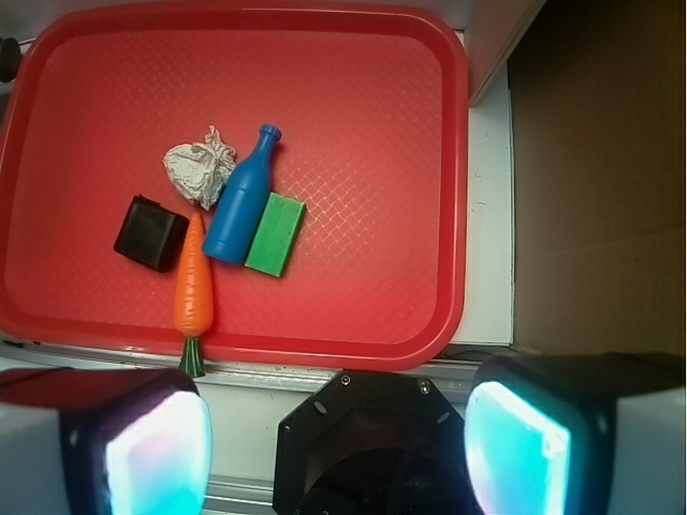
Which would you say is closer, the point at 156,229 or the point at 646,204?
the point at 646,204

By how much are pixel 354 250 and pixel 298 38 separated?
0.20 meters

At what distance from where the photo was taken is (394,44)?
316mm

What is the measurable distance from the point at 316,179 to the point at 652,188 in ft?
0.76

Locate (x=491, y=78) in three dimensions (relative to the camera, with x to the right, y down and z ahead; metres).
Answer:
(0.135, -0.150, 0.279)

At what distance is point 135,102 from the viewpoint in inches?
12.60

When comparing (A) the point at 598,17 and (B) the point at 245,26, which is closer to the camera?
(A) the point at 598,17

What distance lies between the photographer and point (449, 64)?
0.31 meters

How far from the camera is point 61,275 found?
309 mm

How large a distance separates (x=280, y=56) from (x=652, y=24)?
0.907 ft

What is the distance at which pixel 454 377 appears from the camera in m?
0.30

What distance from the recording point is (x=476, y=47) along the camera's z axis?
0.30 m

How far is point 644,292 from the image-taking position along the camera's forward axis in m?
0.18

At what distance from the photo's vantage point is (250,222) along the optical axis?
289 mm

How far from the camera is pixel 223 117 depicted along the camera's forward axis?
31.5 cm

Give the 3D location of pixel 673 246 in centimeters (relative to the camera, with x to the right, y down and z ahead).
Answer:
(17.6, -0.8, 16.2)

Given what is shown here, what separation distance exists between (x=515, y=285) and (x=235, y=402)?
261mm

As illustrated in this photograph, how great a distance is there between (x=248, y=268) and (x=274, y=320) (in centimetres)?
4.9

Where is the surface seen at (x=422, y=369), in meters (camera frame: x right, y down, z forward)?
(0.081, 0.090, 0.296)

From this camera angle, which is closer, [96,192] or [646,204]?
[646,204]

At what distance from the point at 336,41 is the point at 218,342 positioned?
0.950 ft
